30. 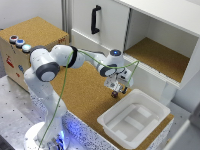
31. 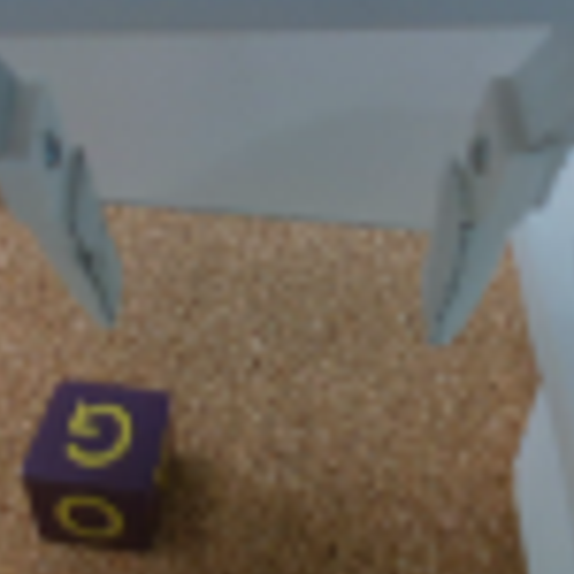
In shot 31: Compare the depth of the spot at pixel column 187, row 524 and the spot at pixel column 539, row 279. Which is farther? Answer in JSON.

{"estimate": "spot at pixel column 187, row 524"}

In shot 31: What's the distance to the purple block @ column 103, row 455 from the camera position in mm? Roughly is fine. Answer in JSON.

{"estimate_mm": 225}

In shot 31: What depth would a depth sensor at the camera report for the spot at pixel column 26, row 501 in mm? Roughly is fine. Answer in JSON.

{"estimate_mm": 251}

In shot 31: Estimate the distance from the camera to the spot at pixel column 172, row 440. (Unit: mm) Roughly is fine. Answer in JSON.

{"estimate_mm": 257}

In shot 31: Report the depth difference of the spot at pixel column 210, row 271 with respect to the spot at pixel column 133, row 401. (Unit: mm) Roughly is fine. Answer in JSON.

{"estimate_mm": 89}

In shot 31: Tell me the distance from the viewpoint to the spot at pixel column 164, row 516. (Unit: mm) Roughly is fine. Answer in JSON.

{"estimate_mm": 251}

